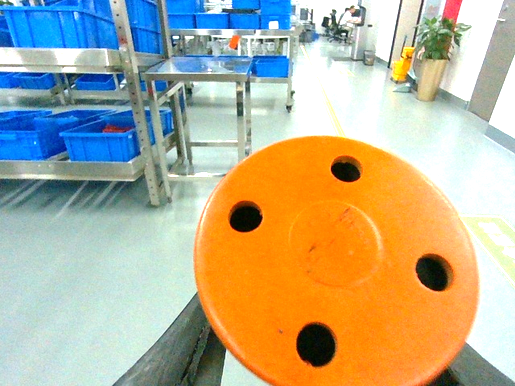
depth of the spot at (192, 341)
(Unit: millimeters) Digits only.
73
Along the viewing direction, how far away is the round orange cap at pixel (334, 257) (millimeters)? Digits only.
77
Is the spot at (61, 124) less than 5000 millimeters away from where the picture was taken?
Yes
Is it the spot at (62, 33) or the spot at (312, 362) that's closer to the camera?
spot at (312, 362)
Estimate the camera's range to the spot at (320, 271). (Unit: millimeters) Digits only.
77
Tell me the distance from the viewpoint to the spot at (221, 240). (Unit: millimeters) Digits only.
79
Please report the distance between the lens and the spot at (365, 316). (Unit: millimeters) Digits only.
73
